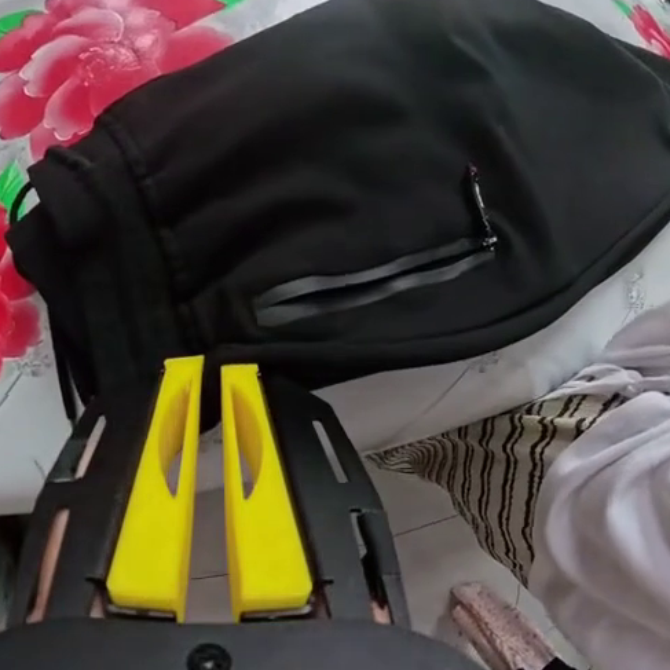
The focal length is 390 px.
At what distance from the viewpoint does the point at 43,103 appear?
7.95 inches

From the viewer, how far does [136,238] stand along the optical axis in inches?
6.87

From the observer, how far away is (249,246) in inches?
7.51

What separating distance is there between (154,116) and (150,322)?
0.117 meters

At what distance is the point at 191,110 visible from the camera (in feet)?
0.590

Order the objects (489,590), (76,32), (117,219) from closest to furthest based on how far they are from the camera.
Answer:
(117,219), (76,32), (489,590)

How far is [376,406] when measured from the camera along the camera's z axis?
25.5cm

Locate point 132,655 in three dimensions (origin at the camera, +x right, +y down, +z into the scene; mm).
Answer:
(-25, 46, 37)

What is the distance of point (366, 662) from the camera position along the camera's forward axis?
0.046 meters

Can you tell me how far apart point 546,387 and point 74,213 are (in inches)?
13.38

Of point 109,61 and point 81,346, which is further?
point 109,61

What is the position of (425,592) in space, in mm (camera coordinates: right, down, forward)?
(374, 872, 1191)

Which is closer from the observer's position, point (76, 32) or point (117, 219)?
point (117, 219)

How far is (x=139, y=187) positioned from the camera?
0.564 ft

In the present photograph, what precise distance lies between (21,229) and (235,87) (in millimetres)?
144

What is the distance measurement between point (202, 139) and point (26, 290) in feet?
0.506

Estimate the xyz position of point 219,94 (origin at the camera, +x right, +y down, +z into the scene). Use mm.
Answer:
(-54, -132, 183)

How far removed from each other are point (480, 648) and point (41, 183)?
1.487m

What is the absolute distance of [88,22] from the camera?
20.9 centimetres

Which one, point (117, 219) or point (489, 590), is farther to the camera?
point (489, 590)

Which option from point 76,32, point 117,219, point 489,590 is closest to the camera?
point 117,219

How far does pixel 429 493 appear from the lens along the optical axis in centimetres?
119.1
